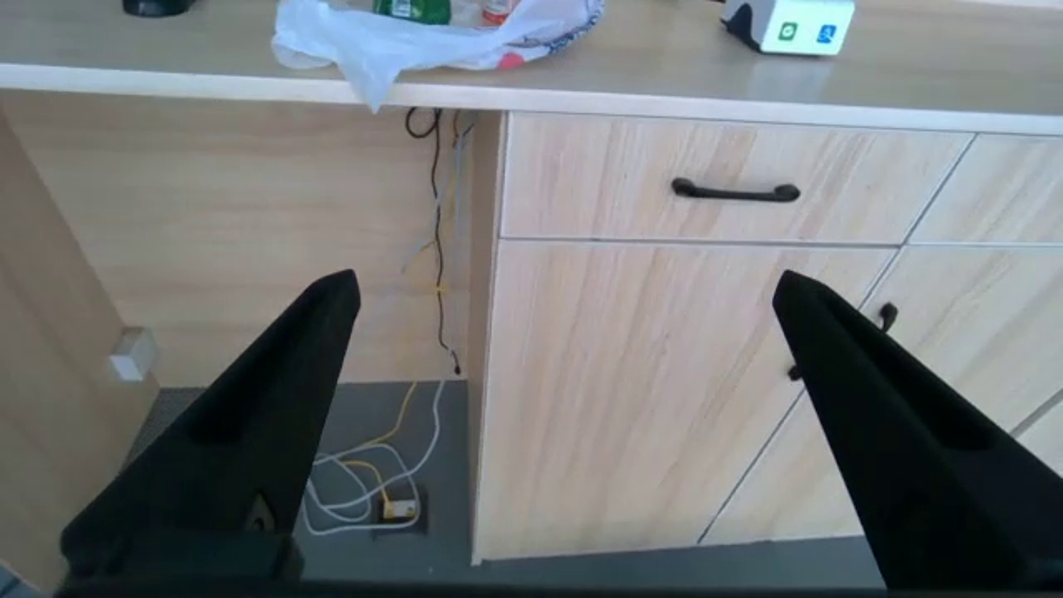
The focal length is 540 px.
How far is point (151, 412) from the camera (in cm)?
119.0
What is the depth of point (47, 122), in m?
0.820
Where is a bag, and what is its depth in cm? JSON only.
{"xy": [377, 47], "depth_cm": 37.5}
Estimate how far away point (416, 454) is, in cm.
118.1
